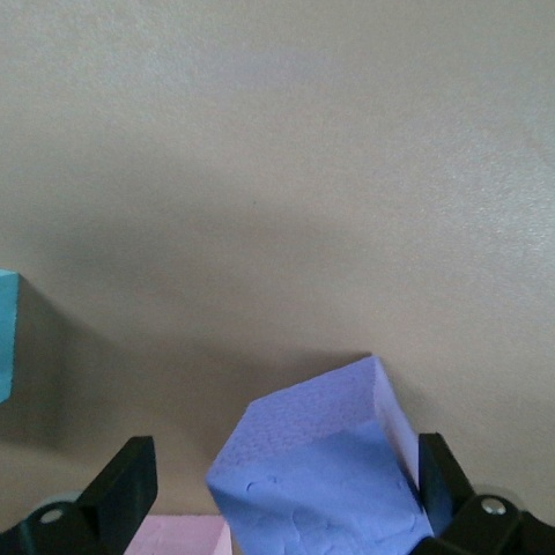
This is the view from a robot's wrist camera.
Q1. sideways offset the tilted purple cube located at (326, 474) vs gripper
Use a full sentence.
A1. For the fingers to line up with the tilted purple cube located at (326, 474), the hand should shift 13mm to the right.

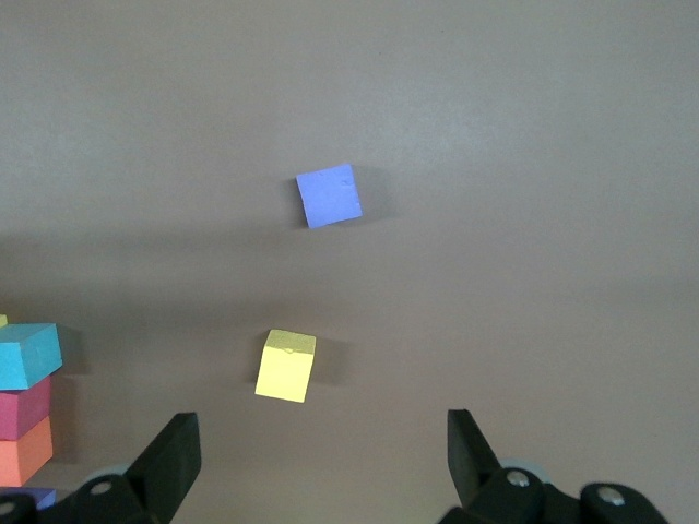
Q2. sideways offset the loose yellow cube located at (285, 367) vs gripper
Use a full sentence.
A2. For the fingers to line up with the loose yellow cube located at (285, 367), the hand should shift 63mm to the left.

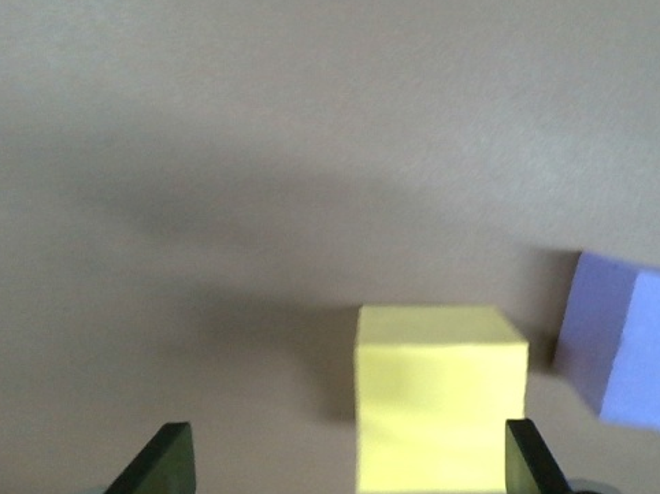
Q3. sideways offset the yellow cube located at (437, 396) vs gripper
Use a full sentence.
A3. For the fingers to line up with the yellow cube located at (437, 396), the hand should shift 31mm to the right.

